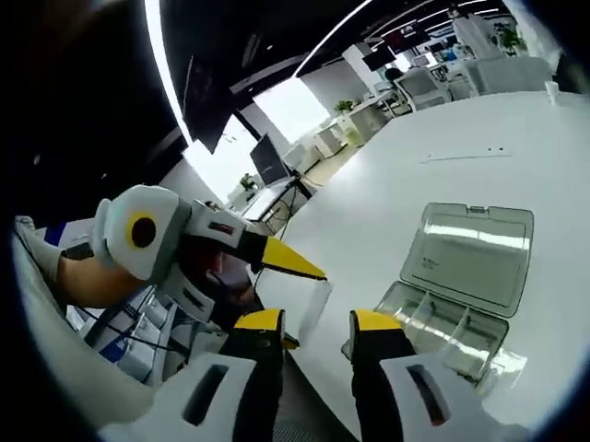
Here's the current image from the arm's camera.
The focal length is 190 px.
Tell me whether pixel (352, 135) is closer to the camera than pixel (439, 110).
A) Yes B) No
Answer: B
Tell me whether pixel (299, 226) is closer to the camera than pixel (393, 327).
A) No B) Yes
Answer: A
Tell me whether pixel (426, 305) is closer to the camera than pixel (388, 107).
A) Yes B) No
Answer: A
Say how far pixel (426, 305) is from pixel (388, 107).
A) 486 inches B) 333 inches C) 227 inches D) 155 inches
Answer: D
